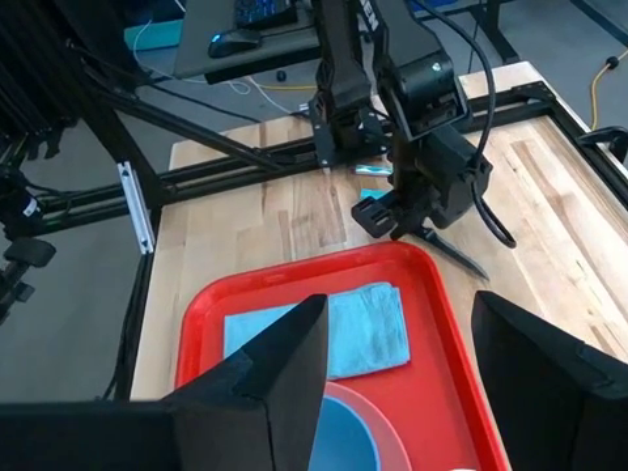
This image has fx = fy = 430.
The Euclidean distance from the gripper fingertips to the cloth at (x=369, y=338) is 43.2 centimetres.
